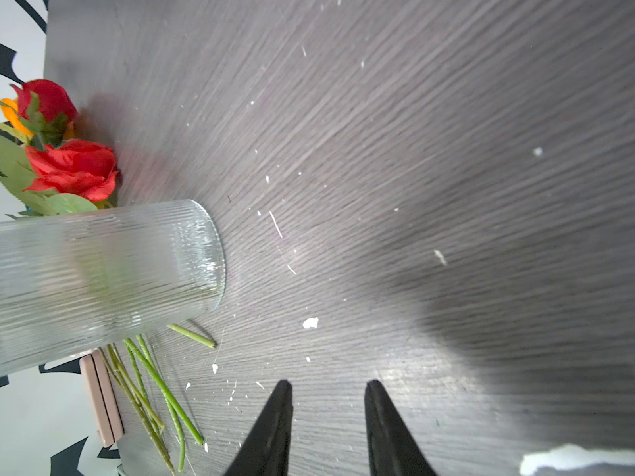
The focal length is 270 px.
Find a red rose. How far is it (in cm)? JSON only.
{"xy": [76, 169], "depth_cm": 27.4}
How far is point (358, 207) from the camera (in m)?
0.12
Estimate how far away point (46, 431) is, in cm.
57.8
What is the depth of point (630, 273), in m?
0.07
